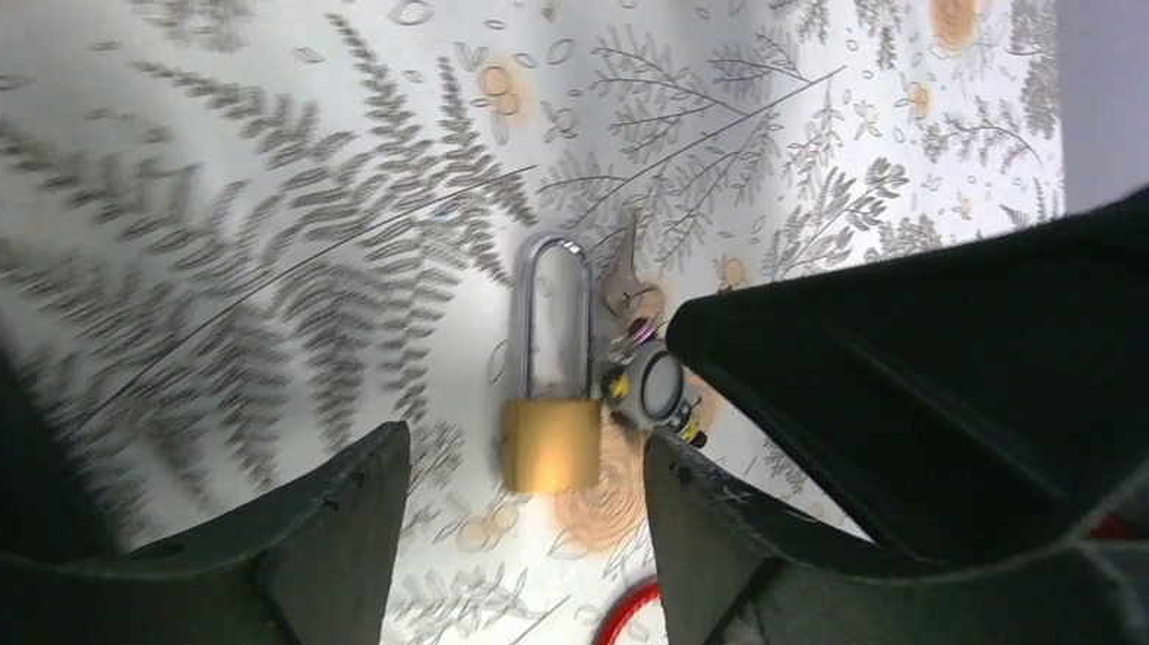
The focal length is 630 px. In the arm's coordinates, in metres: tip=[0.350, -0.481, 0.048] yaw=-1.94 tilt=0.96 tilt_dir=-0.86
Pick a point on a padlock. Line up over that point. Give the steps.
Padlock: at (552, 416)
Spot straight below the gripper: (464, 419)
Error right in the image ~ 0.022 m
Error up in the image ~ 0.000 m
Image right, in the arm's axes = (cos(yaw), sin(yaw)) = (cos(-1.94), sin(-1.94)) = (-0.361, -0.933)
Image up, in the arm's axes = (-sin(yaw), cos(yaw)) = (0.933, -0.361)
Move = error right * image right + error up * image up = 0.022 * (-0.361, -0.933) + 0.000 * (0.933, -0.361) = (-0.008, -0.021) m
Goal = tip + move = (0.350, -0.481) + (-0.008, -0.021) = (0.342, -0.502) m
Distance to move = sqrt((-0.008)**2 + (-0.021)**2) = 0.022 m
Already lined up (within 0.02 m)? 0.022 >= 0.02, so no
